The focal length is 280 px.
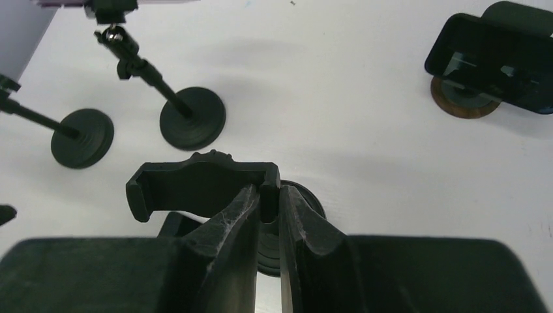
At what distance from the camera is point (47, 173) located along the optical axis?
489 millimetres

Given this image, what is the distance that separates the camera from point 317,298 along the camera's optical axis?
0.174 feet

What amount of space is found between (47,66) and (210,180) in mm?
637

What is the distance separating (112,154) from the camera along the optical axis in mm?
478

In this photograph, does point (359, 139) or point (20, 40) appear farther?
point (20, 40)

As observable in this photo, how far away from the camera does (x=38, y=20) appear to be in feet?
2.090

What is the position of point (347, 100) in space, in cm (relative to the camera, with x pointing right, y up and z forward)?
(11.3, 8.5, 43.5)

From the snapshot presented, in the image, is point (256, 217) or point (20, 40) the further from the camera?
point (20, 40)

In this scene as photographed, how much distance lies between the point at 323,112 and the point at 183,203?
32.3cm

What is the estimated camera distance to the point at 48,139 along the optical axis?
513mm

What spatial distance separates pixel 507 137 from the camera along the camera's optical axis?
37.8 cm

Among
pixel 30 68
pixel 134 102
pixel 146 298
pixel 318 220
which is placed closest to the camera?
pixel 146 298

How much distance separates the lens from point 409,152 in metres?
0.394

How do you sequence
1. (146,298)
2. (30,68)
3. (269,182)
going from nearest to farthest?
(146,298)
(269,182)
(30,68)

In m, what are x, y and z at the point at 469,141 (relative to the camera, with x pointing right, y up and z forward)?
(0.270, 0.019, 0.385)

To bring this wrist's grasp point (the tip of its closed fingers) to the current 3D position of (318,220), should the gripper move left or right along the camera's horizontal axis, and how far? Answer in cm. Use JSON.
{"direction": "right", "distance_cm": 1.7}

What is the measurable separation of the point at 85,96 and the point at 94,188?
188mm

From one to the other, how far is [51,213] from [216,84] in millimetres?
350

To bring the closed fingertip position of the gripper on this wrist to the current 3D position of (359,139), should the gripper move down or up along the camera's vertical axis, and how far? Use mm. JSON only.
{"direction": "up", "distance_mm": 42}

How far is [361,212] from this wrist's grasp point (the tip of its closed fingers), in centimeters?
26.8

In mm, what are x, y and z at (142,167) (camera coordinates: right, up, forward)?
(-70, -6, 150)

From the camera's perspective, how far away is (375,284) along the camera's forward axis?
0.030m

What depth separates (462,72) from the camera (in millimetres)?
341

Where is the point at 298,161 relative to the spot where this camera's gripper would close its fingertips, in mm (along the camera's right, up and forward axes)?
(38, 9, 269)

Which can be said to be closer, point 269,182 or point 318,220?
point 318,220

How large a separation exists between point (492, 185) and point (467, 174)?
0.100 ft

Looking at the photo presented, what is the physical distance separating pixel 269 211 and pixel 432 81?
0.389 metres
